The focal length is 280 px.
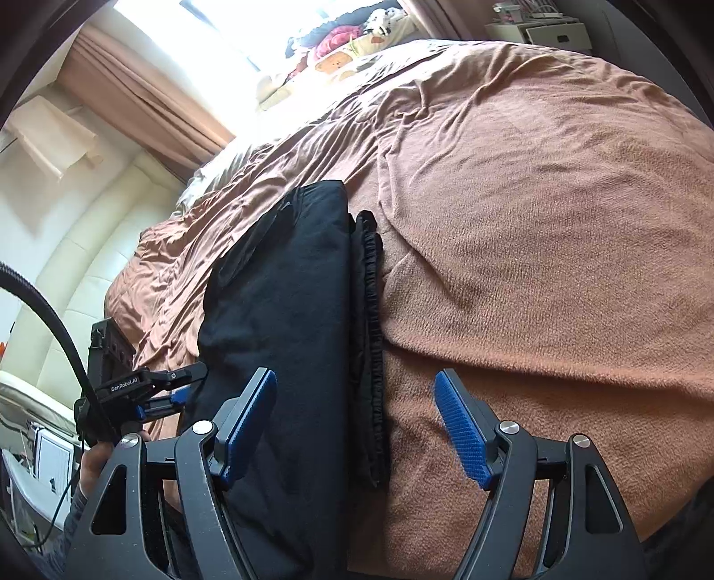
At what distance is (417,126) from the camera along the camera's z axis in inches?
12.27

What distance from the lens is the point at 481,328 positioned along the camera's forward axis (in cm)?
16.4

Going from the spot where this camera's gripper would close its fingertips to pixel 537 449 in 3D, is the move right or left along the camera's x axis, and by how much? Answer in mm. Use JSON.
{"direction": "right", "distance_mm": 51}

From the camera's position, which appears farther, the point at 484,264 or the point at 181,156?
the point at 181,156

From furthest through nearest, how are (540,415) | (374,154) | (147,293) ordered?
(147,293)
(374,154)
(540,415)

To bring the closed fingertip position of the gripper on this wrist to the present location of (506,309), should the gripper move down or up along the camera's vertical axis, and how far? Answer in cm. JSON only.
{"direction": "up", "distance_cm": 3.2}

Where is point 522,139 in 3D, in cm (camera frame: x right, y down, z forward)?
(15.6, -15.2, 20.0)

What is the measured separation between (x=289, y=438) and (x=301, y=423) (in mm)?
14

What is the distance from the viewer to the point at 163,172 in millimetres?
1352

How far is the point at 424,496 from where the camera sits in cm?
12.3

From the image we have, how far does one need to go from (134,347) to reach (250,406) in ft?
3.306

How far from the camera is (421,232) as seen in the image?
8.66 inches

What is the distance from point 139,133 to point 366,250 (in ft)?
5.909

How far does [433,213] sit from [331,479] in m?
0.208

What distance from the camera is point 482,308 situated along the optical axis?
0.558 ft

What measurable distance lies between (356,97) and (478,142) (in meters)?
0.489

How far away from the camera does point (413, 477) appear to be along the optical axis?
0.134m

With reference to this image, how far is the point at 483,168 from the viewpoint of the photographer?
0.701ft

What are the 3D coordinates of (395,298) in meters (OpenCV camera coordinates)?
(0.029, -0.002, 0.212)

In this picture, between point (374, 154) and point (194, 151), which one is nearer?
point (374, 154)

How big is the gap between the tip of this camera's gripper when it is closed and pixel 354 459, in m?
0.064

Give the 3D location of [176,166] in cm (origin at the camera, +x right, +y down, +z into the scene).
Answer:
(-109.8, -82.8, 133.9)

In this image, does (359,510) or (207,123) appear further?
(207,123)

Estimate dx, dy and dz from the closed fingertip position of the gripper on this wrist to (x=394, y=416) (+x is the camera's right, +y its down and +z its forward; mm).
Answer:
(23, 35, 38)

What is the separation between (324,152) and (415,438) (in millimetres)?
449

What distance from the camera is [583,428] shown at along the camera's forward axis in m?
0.096

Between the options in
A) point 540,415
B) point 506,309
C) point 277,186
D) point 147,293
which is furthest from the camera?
point 147,293
